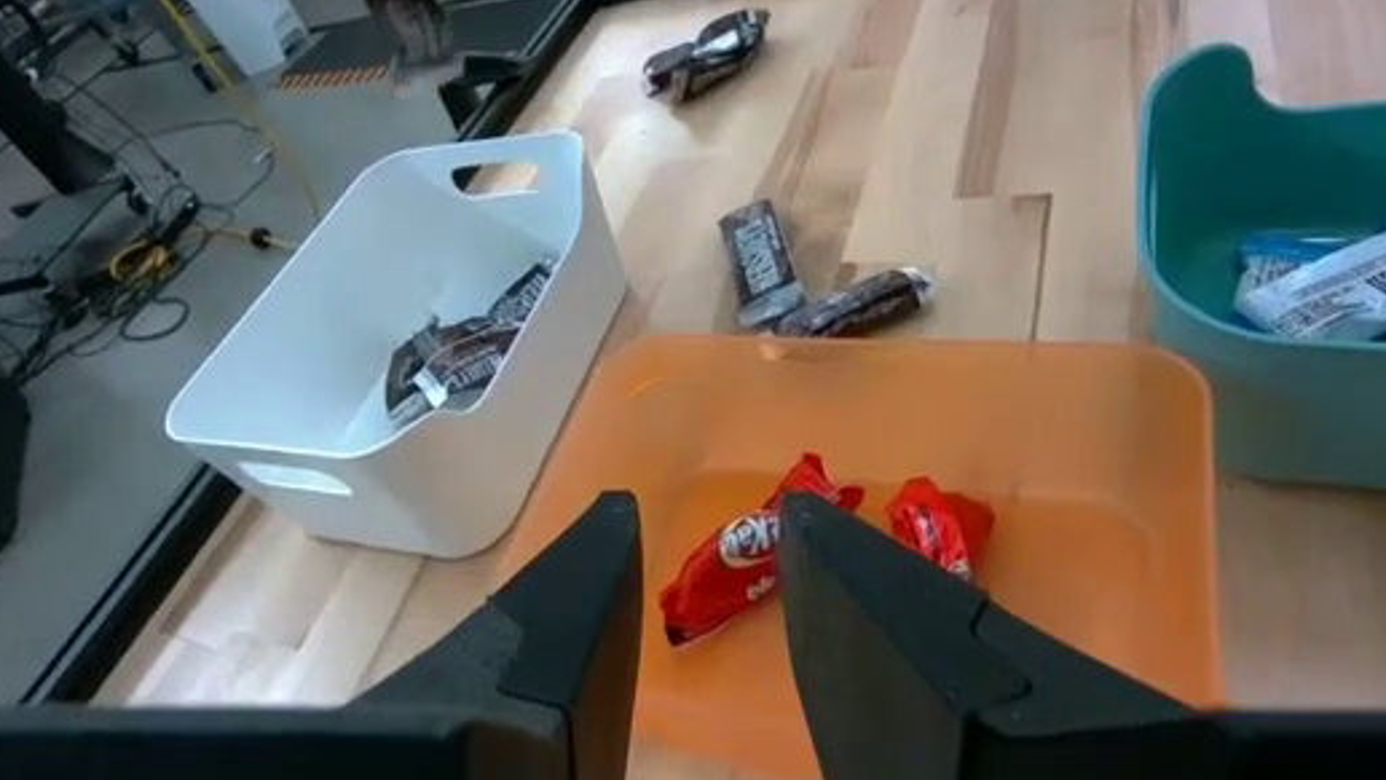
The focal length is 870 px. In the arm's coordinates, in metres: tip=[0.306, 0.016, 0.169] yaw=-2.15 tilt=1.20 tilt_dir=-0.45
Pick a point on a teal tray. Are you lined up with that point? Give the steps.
Teal tray: at (1355, 416)
Spot straight below the gripper: below the image
Error right in the image ≈ 0.146 m
Error up in the image ≈ 0.089 m
Image right, in the arm's axes = (cos(yaw), sin(yaw)) = (cos(-2.15), sin(-2.15)) = (-0.547, -0.837)
Image up, in the arm's axes = (-sin(yaw), cos(yaw)) = (0.837, -0.547)
Move = error right · image right + error up · image up = 0.146 · (-0.547, -0.837) + 0.089 · (0.837, -0.547) = (-0.005, -0.171) m
Target = tip + move = (0.306, 0.016) + (-0.005, -0.171) = (0.301, -0.155) m
Distance to move = √((-0.005)² + (-0.171)²) = 0.171 m
Lined up (within 0.02 m)? 0.171 ≥ 0.02, so no
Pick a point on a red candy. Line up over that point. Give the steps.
Red candy: at (942, 524)
Spot straight below the gripper: below the image
Error right in the image ≈ 0.042 m
Error up in the image ≈ 0.099 m
Image right, in the arm's axes = (cos(yaw), sin(yaw)) = (cos(-2.15), sin(-2.15)) = (-0.547, -0.837)
Image up, in the arm's axes = (-sin(yaw), cos(yaw)) = (0.837, -0.547)
Move = error right · image right + error up · image up = 0.042 · (-0.547, -0.837) + 0.099 · (0.837, -0.547) = (0.060, -0.089) m
Target = tip + move = (0.306, 0.016) + (0.060, -0.089) = (0.366, -0.073) m
Distance to move = √(0.060² + (-0.089)²) = 0.107 m
Lined up to begin with (within 0.02 m)? 0.107 ≥ 0.02, so no
